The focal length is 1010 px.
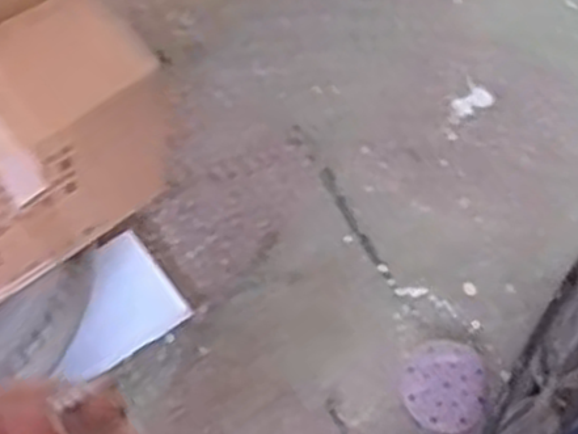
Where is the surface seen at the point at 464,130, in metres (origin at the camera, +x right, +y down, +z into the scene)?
(0.318, -0.157, 1.823)

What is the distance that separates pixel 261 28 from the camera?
189.7cm

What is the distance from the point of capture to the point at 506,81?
1.886 meters

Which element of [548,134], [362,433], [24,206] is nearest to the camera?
[24,206]

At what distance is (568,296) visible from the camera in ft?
4.723

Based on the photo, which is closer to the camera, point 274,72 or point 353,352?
point 353,352

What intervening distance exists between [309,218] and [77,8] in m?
0.661

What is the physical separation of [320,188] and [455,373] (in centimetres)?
38.3

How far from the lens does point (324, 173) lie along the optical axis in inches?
69.21

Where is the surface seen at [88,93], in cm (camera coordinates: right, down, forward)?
(-23.5, -14.4, 117.6)

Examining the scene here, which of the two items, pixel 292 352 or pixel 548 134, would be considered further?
pixel 548 134

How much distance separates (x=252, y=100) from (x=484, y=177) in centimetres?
43.6

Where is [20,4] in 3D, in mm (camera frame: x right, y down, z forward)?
(-321, -253, 1189)

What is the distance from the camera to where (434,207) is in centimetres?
173.9

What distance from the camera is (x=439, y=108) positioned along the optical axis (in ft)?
6.025

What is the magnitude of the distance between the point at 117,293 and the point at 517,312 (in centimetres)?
64.2

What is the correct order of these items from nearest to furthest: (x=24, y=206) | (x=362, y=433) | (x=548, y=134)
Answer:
(x=24, y=206) < (x=362, y=433) < (x=548, y=134)

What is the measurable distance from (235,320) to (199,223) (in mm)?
185

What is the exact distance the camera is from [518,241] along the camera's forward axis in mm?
1705

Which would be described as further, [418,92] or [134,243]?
[418,92]

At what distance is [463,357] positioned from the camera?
1.617m

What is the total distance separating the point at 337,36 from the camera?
1873mm

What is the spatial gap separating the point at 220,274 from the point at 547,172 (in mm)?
601
